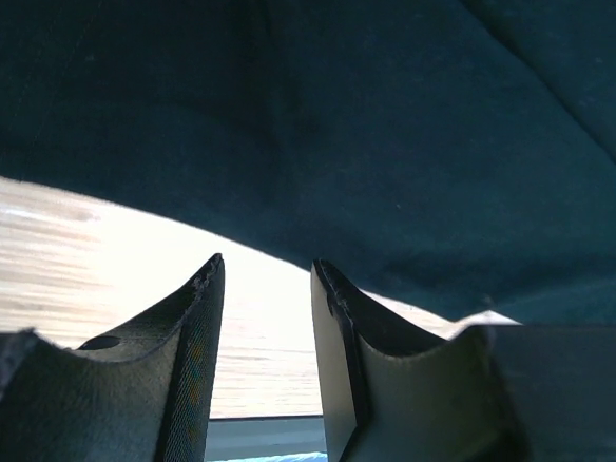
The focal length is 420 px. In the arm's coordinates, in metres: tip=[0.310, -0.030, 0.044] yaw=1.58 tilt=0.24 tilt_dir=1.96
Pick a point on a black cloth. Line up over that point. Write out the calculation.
Black cloth: pixel (399, 118)
Going straight down, the gripper lands at: (254, 206)
Error right in the image ~ 0.054 m
Error up in the image ~ 0.036 m
Image right, in the arm's axes = (cos(yaw), sin(yaw)) = (cos(1.58), sin(1.58)) = (-0.009, 1.000)
Image up, in the arm's axes = (-sin(yaw), cos(yaw)) = (-1.000, -0.009)
Move = error right * image right + error up * image up = 0.054 * (-0.009, 1.000) + 0.036 * (-1.000, -0.009) = (-0.036, 0.054) m
Goal = tip + move = (0.310, -0.030) + (-0.036, 0.054) = (0.274, 0.024) m
Distance to move = sqrt((-0.036)**2 + 0.054**2) = 0.065 m
Lined up to begin with (within 0.02 m)? 0.065 >= 0.02, so no
